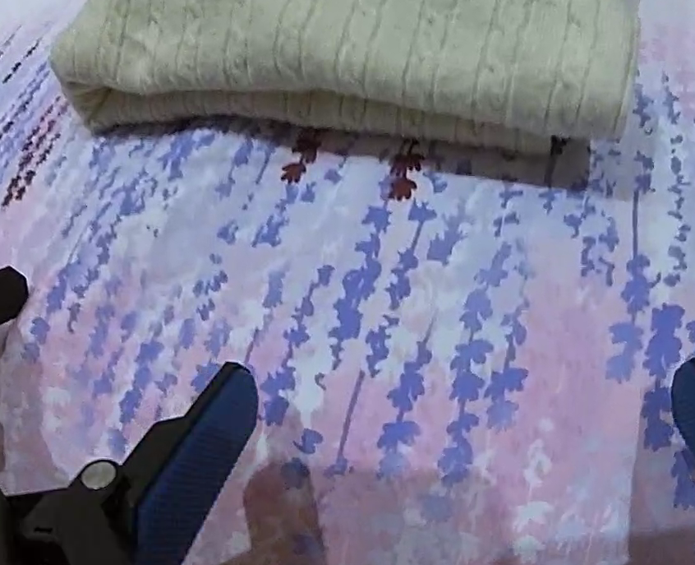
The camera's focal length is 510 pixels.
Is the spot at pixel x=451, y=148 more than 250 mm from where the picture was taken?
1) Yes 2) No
2) No
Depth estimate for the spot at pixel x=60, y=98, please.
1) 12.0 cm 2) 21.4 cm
2) 21.4 cm
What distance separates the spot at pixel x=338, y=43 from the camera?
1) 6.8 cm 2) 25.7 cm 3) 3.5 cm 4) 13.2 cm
4) 13.2 cm
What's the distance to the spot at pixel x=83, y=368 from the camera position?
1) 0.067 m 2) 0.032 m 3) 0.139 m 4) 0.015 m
3) 0.139 m
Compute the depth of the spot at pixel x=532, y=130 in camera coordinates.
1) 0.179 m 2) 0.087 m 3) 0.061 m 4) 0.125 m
4) 0.125 m
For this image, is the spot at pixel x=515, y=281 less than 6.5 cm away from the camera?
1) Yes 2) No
2) No
